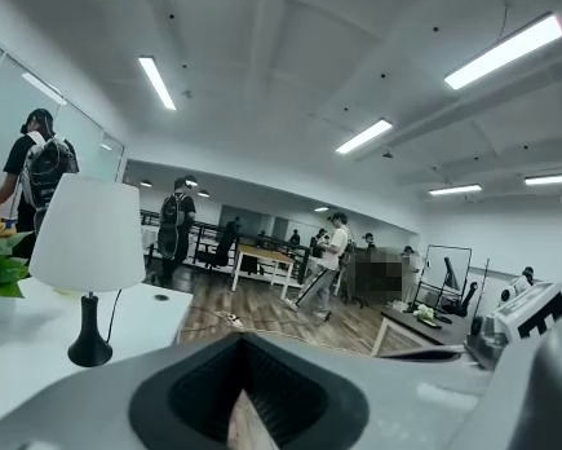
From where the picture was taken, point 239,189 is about four hundred fifty centimetres away.
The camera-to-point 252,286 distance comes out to three hundred fifty-seven centimetres.
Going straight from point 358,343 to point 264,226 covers three hundred eleven centimetres.
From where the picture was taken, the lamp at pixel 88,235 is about twenty centimetres away.
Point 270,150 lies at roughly three hundred ninety-four centimetres from the camera.
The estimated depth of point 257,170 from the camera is three hundred eighty-nine centimetres.
